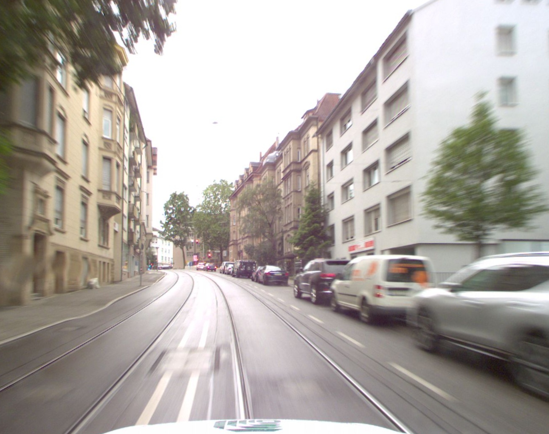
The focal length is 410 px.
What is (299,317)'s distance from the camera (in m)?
11.8

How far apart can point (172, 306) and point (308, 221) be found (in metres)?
23.6

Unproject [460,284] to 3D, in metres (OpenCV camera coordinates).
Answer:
(2.96, 1.10, 6.85)

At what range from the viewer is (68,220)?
20.9 metres

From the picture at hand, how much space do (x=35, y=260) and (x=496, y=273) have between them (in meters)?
18.1

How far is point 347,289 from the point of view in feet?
40.2

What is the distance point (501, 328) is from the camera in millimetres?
5537

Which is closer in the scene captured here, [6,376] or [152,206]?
[6,376]

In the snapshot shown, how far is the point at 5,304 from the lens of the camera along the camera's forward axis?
15201 millimetres

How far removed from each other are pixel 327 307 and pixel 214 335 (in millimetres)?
6867

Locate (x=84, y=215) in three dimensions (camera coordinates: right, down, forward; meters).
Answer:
(-11.53, -0.08, 24.15)

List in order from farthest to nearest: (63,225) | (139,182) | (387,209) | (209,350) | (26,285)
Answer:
(139,182), (387,209), (63,225), (26,285), (209,350)

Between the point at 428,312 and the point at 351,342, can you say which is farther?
the point at 351,342

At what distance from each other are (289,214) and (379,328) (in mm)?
39118

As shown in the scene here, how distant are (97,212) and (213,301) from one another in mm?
13554

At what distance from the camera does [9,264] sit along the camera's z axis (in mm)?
15533

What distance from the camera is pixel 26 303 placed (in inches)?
614

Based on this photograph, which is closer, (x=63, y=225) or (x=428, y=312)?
(x=428, y=312)

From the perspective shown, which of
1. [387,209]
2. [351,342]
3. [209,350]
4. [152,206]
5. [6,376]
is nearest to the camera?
[6,376]

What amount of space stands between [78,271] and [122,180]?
565 inches

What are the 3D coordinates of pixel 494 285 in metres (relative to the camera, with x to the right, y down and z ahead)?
(3.08, 0.98, 6.03)

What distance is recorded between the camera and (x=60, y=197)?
67.0 feet

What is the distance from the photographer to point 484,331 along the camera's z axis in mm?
5971
